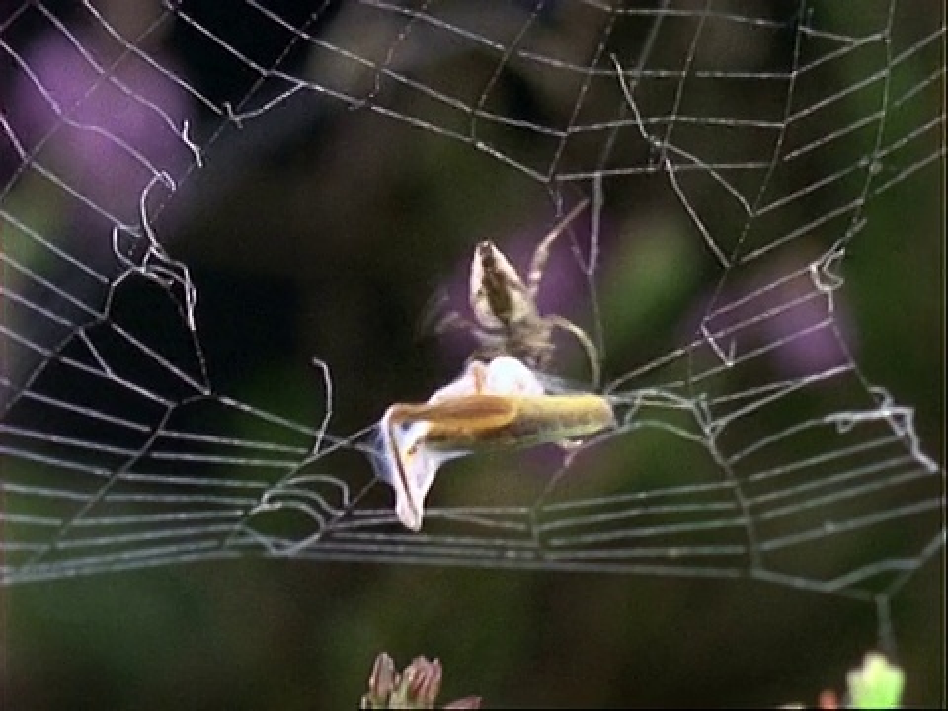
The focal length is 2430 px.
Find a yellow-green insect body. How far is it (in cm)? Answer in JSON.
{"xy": [476, 427], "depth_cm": 14.9}
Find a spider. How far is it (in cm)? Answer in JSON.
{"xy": [516, 307], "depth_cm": 16.9}
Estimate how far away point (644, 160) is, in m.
0.182
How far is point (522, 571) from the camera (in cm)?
19.9
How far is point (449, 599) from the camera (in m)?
0.195
